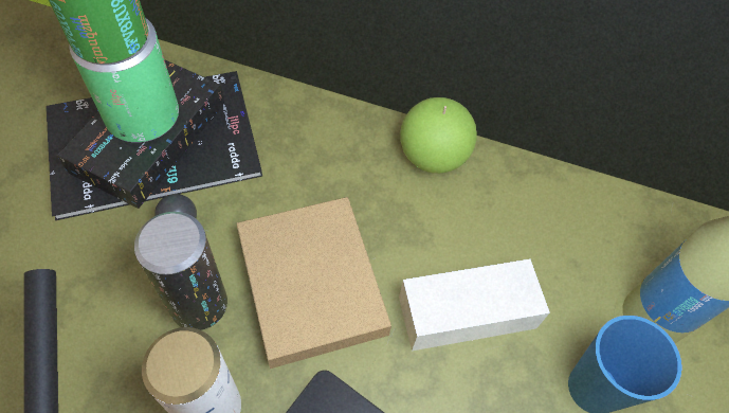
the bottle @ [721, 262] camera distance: 47.4cm
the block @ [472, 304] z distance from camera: 56.5cm
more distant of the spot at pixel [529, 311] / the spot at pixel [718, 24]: the spot at pixel [718, 24]
